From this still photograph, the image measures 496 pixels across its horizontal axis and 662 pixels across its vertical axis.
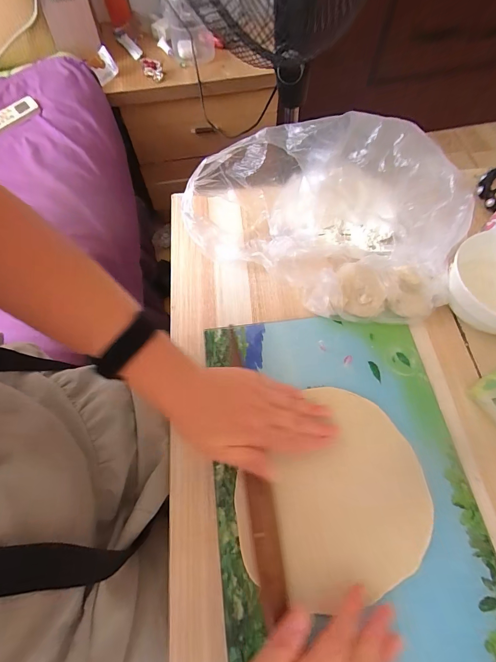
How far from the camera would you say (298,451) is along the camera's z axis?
300mm

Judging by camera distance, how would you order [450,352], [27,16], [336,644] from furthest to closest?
[27,16]
[450,352]
[336,644]

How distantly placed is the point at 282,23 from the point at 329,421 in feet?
1.482

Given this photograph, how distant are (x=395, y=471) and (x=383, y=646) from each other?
129 millimetres

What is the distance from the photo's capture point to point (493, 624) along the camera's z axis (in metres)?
0.269

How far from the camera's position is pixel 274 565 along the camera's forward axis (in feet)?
0.870

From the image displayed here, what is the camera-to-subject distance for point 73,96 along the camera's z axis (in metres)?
0.715

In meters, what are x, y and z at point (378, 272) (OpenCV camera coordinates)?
(0.154, -0.069, 0.377)

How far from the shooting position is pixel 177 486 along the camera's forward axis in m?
0.318

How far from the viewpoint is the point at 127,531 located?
12.04 inches

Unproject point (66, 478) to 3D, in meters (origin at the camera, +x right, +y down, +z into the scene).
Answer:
(-0.149, 0.121, 0.263)

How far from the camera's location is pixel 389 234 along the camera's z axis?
1.403 ft

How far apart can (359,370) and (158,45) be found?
3.503 feet

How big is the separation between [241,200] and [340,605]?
0.445 m

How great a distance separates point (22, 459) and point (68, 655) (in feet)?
0.550

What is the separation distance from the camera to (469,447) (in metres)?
0.328

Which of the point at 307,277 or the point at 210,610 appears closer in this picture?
the point at 210,610

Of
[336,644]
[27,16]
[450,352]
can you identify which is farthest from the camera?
[27,16]

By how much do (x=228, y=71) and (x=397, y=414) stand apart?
0.870 m

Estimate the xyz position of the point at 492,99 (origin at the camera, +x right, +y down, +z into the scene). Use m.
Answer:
(0.887, -0.839, 1.159)

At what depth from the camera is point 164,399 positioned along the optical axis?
277 millimetres

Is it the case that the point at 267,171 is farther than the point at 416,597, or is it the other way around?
the point at 267,171
